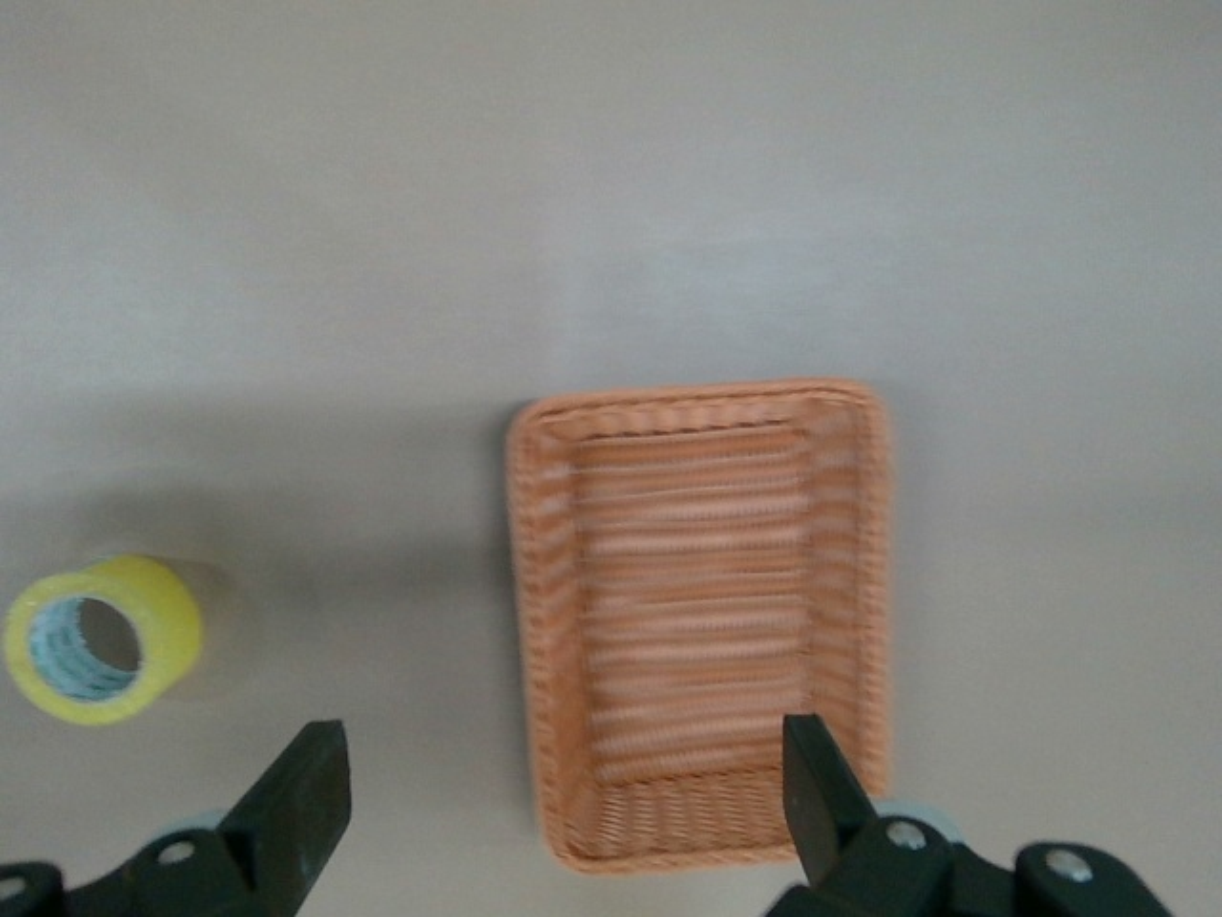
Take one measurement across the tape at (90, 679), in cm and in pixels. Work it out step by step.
True size ≈ 10.8 cm
Edges: (82, 570), (127, 717)
Size in pixels = sqrt((127 - 82)^2 + (717 - 570)^2) = 154 px
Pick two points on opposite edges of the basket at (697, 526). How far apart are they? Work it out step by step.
True size ≈ 24.5 cm
Edges: (521, 638), (885, 615)
Size in pixels = sqrt((885 - 521)^2 + (638 - 615)^2) = 365 px
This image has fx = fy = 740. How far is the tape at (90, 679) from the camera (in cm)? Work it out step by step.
Distance = focal length * true size / size in pixels = 740 * 10.8 / 154 = 51.9 cm
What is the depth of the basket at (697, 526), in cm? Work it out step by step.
Distance = focal length * true size / size in pixels = 740 * 24.5 / 365 = 49.7 cm
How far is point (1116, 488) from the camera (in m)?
0.550
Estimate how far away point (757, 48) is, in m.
0.499
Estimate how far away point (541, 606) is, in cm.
49.4
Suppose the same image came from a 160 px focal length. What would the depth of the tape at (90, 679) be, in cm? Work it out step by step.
Distance = focal length * true size / size in pixels = 160 * 10.8 / 154 = 11.2 cm
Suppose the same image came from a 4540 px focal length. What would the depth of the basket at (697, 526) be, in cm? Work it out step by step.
Distance = focal length * true size / size in pixels = 4540 * 24.5 / 365 = 304.7 cm
